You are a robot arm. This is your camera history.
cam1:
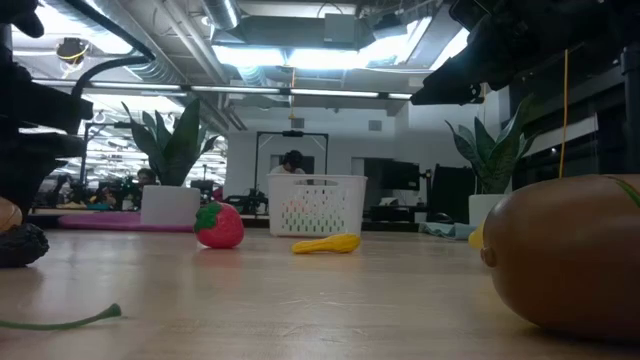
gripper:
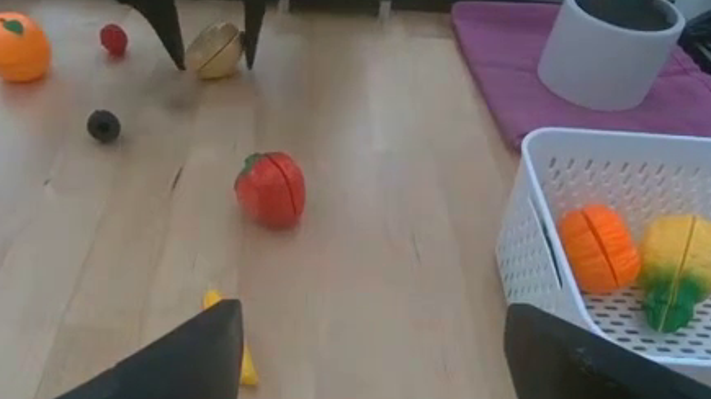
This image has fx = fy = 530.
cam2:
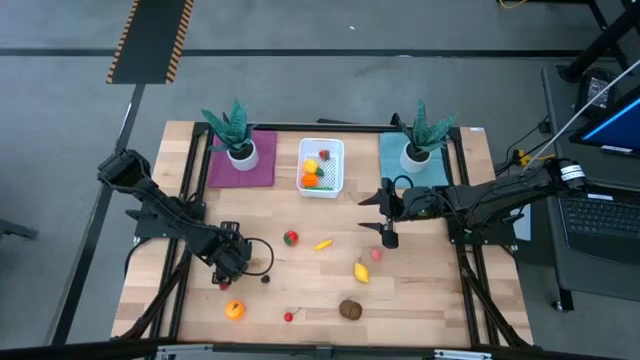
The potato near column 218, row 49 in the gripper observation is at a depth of 17.6 inches.
